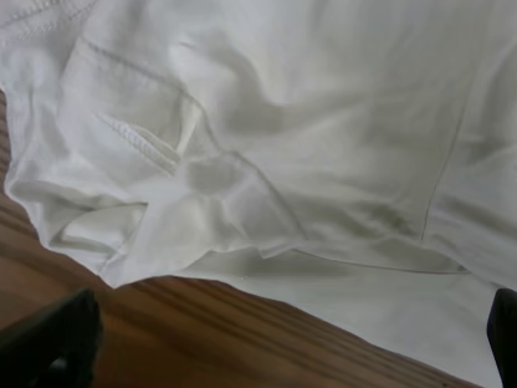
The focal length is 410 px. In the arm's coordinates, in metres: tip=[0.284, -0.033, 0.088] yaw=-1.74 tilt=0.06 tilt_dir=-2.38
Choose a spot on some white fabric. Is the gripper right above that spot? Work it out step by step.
White fabric: pixel (387, 107)
Where the gripper would land: (285, 135)
Gap right in the picture ≈ 0.045 m
Gap up in the picture ≈ 0.014 m
Picture right, in the arm's axes = (cos(yaw), sin(yaw)) = (cos(-1.74), sin(-1.74)) = (-0.168, -0.986)
Picture up, in the arm's axes = (-sin(yaw), cos(yaw)) = (0.986, -0.168)
Move = gap right × picture right + gap up × picture up = 0.045 × (-0.168, -0.986) + 0.014 × (0.986, -0.168) = (0.006, -0.047) m
Goal = tip + move = (0.284, -0.033) + (0.006, -0.047) = (0.290, -0.080) m
Length of the move = √(0.006² + (-0.047)²) = 0.047 m
Lined up (within 0.02 m)? 0.047 ≥ 0.02, so no
